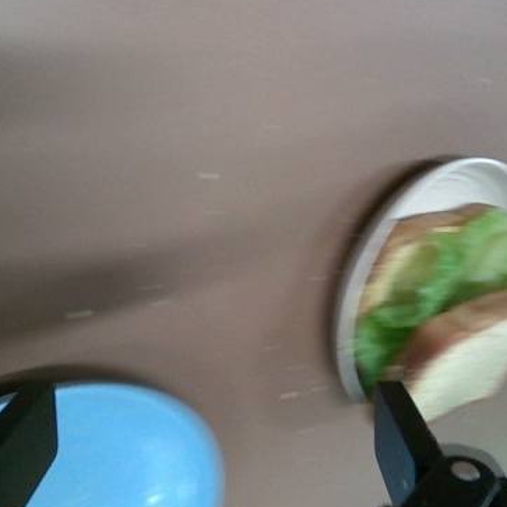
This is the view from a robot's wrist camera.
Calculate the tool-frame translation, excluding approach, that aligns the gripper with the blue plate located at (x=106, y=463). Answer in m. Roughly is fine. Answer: left 0.07 m, down 0.10 m
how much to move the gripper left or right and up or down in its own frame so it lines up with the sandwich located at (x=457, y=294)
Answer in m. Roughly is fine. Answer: right 0.15 m, down 0.03 m
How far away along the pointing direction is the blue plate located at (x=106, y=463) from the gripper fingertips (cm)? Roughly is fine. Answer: 12 cm
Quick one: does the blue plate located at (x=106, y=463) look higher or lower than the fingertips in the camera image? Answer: lower
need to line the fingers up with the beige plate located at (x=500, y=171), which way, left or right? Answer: right
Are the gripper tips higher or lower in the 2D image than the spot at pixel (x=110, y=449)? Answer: higher
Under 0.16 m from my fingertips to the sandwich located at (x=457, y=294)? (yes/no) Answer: no
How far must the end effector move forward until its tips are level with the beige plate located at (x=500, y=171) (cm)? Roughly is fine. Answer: 24 cm
